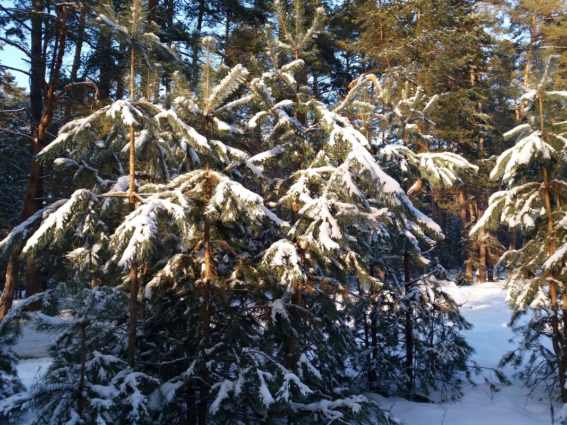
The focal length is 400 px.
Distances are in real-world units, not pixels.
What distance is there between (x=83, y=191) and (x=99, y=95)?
267 inches

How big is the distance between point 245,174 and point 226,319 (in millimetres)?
2076

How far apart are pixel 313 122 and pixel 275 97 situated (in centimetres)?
70

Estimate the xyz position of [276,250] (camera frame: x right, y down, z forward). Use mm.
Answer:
(-80, 459, 4863)

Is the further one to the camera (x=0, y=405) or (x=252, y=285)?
(x=252, y=285)

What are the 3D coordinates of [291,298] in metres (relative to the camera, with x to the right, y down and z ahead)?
(0.11, 1.19, 5.57)

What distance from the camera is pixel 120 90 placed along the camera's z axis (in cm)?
763

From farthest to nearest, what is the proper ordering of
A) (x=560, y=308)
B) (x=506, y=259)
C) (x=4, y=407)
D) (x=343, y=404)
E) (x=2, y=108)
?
(x=2, y=108) > (x=506, y=259) > (x=560, y=308) > (x=343, y=404) > (x=4, y=407)

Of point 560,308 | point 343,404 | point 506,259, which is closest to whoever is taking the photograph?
point 343,404

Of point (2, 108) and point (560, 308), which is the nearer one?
point (560, 308)

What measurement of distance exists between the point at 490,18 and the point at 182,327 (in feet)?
76.3

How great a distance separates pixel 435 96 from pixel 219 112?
16.5 ft

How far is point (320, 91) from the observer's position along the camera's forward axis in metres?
12.4

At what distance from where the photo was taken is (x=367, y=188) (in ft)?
16.8

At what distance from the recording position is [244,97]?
16.6 feet

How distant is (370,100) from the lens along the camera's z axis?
9.67 metres

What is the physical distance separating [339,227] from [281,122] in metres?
1.62

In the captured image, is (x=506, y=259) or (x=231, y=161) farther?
(x=506, y=259)

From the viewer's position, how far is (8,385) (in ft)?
18.7

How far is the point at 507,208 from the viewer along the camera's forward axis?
6824 millimetres

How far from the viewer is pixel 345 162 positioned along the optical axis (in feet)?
14.7

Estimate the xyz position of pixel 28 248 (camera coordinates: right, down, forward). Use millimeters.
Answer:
(-2194, 311, 3488)

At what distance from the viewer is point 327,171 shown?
5320mm
